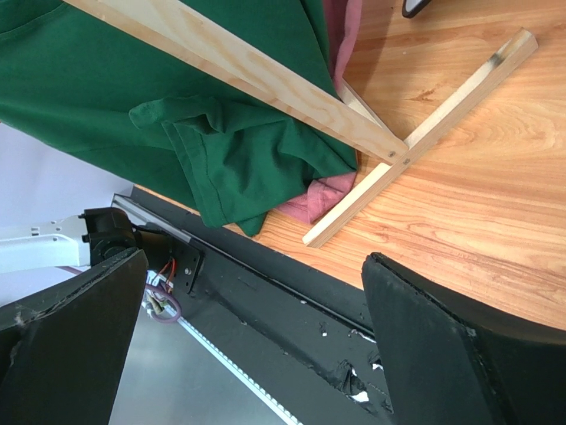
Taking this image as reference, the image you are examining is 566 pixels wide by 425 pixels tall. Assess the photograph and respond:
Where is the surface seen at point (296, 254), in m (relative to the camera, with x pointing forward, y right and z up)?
(0.462, 0.015, -0.051)

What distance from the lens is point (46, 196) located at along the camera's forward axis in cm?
76.0

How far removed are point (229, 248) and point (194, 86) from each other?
0.264 m

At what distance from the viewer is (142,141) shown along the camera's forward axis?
0.406 metres

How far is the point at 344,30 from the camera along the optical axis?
38.3 centimetres

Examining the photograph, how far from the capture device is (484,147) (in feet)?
1.125

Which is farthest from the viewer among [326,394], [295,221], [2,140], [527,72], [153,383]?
[2,140]

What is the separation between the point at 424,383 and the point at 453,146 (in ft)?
1.014

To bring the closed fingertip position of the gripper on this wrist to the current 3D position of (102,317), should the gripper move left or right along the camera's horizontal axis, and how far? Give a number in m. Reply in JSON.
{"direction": "left", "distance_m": 0.039}

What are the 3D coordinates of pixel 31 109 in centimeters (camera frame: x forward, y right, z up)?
(34.1, -24.0, 9.8)

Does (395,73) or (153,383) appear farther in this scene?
(153,383)

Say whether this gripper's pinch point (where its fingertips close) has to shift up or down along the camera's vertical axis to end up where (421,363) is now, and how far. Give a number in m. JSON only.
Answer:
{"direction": "down", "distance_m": 0.021}

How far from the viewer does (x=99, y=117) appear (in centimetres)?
36.2

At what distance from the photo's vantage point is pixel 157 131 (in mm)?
401

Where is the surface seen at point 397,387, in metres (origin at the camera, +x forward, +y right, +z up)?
(0.114, 0.033, -0.051)

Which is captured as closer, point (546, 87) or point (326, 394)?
point (546, 87)

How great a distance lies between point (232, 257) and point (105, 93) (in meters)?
0.284

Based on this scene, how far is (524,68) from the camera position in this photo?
1.095ft

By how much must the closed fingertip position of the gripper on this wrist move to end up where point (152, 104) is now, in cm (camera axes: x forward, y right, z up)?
(15.3, -9.4, 10.5)

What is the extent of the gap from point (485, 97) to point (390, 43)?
130 mm

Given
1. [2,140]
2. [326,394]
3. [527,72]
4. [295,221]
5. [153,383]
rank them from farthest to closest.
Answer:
[2,140]
[153,383]
[295,221]
[326,394]
[527,72]

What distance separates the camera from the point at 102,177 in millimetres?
829

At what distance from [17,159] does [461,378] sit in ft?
2.792

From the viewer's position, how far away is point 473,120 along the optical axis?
1.160ft

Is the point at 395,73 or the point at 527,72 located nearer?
the point at 527,72

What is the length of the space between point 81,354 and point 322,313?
0.350 meters

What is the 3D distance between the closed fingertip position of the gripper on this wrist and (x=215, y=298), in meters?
0.418
